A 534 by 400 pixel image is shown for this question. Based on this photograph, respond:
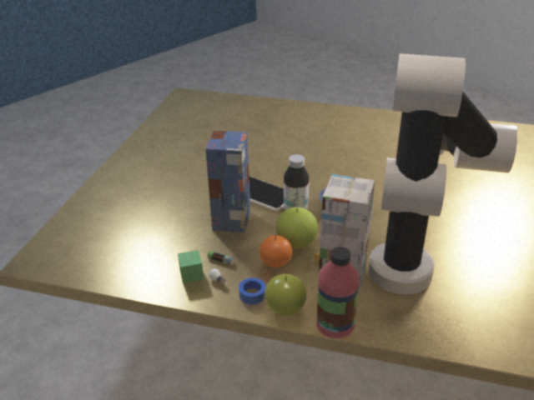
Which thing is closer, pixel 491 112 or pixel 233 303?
pixel 233 303

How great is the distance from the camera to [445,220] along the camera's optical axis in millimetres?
1224

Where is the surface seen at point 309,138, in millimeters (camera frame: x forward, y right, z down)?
(1515, 109, -155)

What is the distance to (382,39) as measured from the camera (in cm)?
357.9

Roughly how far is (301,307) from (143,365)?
88.9 centimetres

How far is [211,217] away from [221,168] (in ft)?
0.390

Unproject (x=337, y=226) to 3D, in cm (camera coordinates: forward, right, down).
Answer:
(97.5, 11.5, 4.3)

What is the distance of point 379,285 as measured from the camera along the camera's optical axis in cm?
105.7

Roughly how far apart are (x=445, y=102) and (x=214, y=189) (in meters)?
0.472

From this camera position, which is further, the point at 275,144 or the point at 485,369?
the point at 275,144

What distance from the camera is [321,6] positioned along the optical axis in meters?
3.793

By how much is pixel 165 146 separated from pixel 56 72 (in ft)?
6.835

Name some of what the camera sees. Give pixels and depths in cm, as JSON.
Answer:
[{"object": "battery", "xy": [220, 257], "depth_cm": 111.6}, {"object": "box", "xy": [346, 220], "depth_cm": 96.3}]

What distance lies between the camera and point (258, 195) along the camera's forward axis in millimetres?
1292

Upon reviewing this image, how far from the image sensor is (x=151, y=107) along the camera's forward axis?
3.105 meters

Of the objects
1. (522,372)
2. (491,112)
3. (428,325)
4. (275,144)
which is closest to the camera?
(522,372)

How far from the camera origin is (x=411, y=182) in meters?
0.942

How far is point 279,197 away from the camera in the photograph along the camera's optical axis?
1.286m
